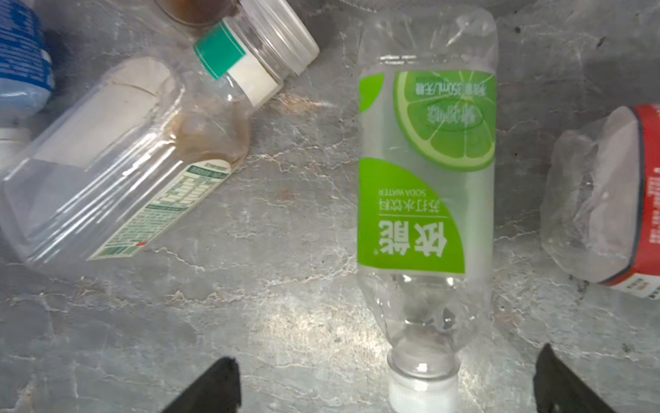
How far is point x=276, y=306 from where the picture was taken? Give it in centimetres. 21.4 cm
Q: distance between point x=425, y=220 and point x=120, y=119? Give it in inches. 5.6 in
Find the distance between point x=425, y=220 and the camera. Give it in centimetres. 12.7 cm
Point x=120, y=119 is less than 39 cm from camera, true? yes
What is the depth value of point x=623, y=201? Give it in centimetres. 10.8 cm
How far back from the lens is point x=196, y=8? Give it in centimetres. 17.5 cm
